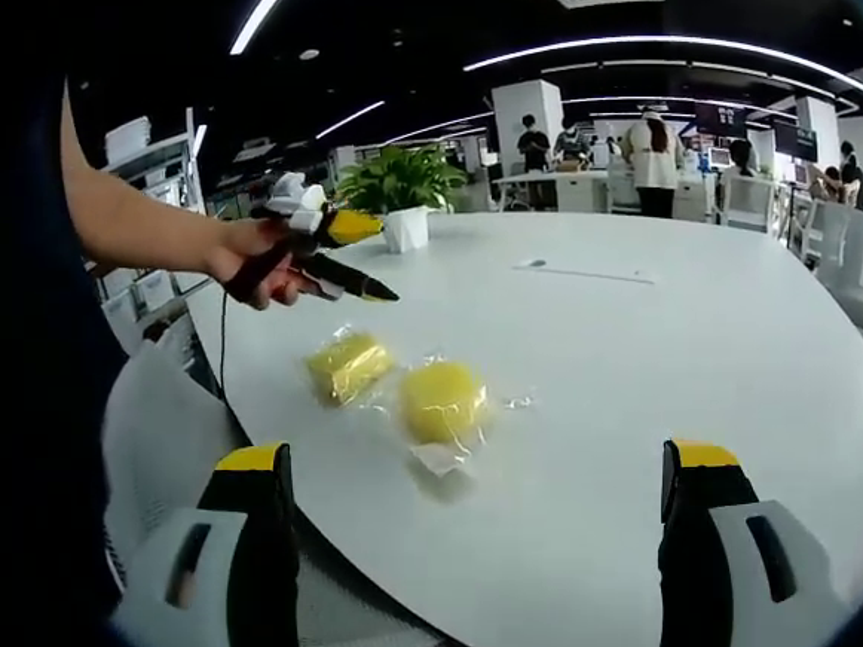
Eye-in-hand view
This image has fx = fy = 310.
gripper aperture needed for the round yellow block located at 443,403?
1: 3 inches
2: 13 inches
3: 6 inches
1: 3 inches
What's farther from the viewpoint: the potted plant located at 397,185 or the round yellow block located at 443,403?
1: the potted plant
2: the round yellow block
1: the potted plant
